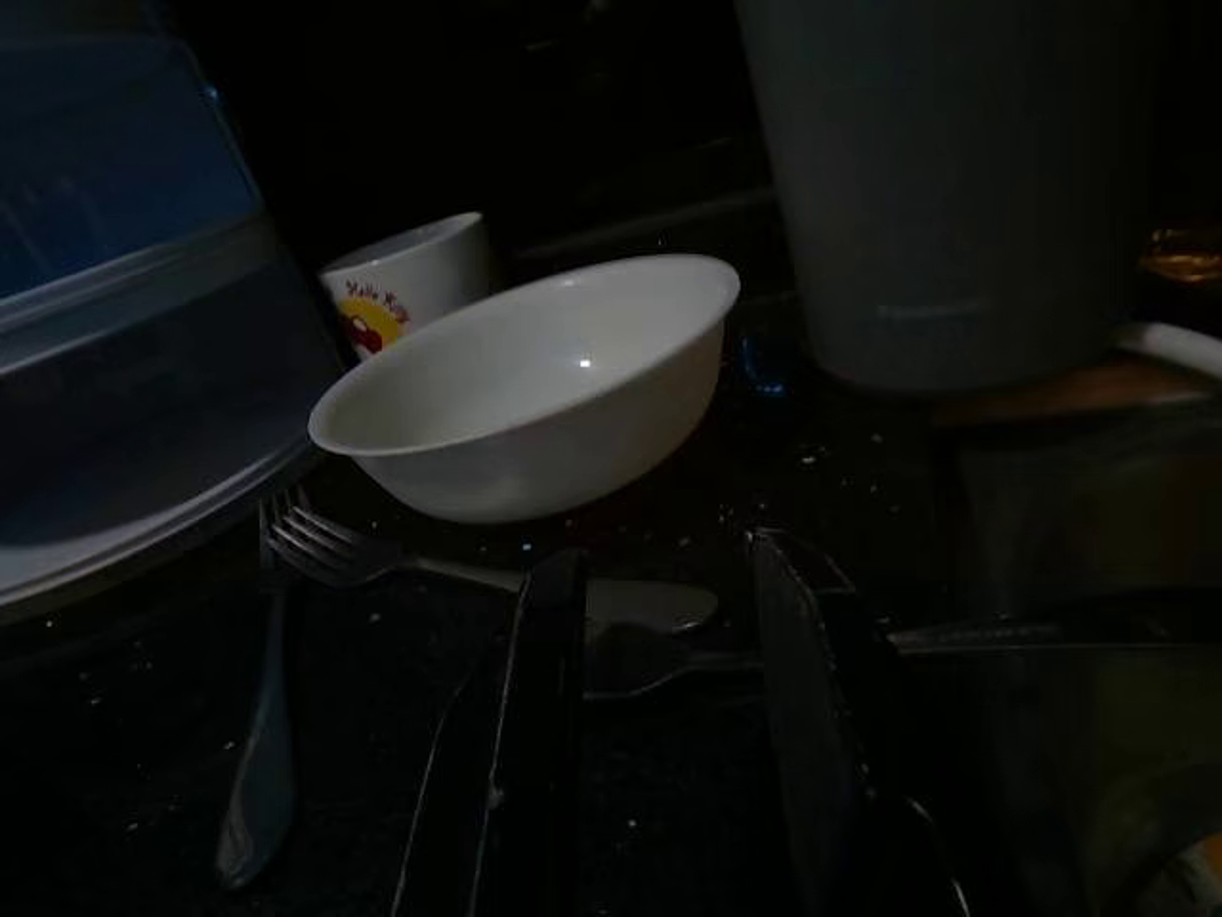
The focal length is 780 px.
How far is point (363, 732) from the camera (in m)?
0.187
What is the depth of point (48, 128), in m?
0.324
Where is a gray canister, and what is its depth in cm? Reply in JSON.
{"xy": [957, 142], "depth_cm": 21.9}
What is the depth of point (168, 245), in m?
0.317
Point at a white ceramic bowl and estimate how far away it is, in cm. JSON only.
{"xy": [587, 411], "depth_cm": 21.9}
